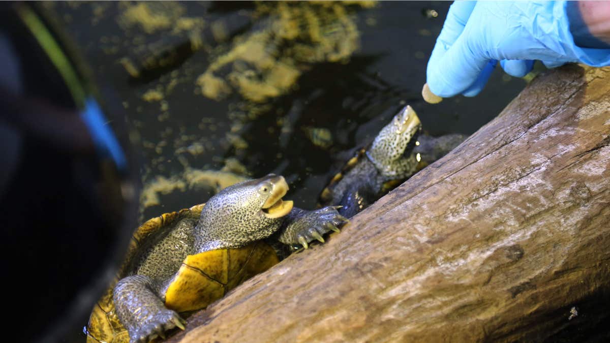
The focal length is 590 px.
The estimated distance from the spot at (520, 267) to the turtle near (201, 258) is 189mm.
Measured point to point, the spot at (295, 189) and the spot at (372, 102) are 112mm apart.
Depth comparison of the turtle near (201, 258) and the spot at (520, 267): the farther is the turtle near (201, 258).
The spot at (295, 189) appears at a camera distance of 496mm.
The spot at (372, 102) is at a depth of 536mm.
